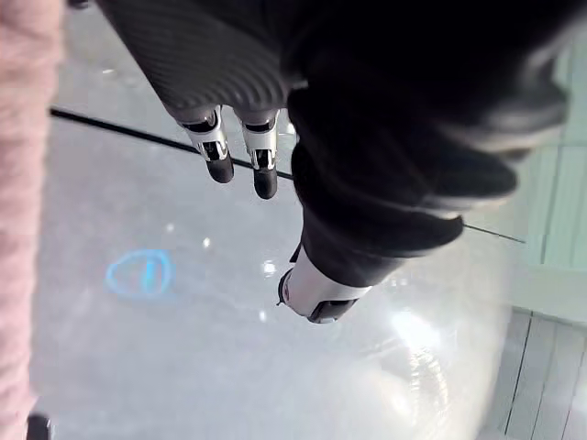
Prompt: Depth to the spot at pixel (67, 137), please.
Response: ~15.9 centimeters

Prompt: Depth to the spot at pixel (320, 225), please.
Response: ~6.7 centimeters

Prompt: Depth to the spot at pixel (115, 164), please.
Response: ~17.6 centimeters

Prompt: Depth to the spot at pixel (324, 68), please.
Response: ~5.1 centimeters

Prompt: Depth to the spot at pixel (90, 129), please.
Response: ~16.6 centimeters

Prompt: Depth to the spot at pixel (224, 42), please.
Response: ~6.2 centimeters

